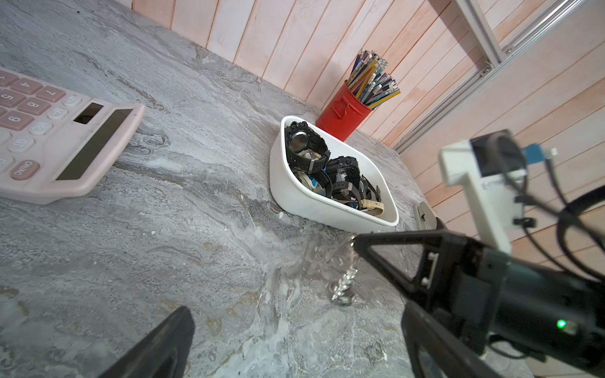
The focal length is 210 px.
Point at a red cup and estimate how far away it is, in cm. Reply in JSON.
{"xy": [345, 113], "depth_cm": 47.7}
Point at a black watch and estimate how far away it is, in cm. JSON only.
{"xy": [301, 138], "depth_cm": 33.6}
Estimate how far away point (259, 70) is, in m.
0.542
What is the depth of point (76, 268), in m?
0.164
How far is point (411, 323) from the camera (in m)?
0.088
